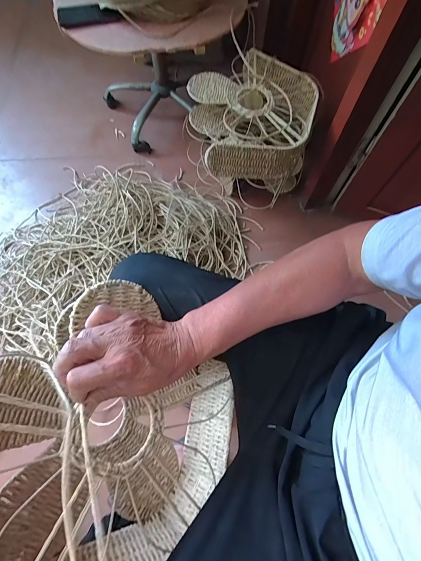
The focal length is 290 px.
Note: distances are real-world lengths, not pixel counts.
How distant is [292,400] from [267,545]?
0.16 metres

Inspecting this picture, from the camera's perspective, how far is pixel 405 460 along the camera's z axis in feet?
0.83

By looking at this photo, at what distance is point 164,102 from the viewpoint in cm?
108.3

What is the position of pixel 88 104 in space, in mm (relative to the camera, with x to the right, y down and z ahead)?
(-473, -687, 1138)

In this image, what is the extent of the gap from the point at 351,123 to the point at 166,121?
0.66 m

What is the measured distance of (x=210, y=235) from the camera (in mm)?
920

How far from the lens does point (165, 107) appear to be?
3.611ft

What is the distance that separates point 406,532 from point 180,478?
0.34 meters

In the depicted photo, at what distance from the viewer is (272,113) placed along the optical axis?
0.73 meters

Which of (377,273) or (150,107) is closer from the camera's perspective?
(377,273)

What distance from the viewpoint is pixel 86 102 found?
113.4 cm

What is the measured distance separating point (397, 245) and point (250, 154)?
0.51 metres

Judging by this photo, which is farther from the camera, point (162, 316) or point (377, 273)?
point (162, 316)

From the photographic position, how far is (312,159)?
3.225 ft

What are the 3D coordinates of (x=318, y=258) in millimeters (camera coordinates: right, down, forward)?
(127, -26, 344)

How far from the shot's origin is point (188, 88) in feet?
2.50

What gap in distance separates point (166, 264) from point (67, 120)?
103.4 centimetres

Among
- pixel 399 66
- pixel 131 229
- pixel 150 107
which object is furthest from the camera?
pixel 150 107

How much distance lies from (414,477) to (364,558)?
108mm

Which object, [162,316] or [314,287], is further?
[162,316]

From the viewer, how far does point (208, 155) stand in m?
0.73

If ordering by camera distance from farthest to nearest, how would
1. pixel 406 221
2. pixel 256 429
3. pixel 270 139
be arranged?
pixel 270 139 → pixel 256 429 → pixel 406 221

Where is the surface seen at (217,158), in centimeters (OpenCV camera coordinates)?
(1.8, -31.0, 74.5)
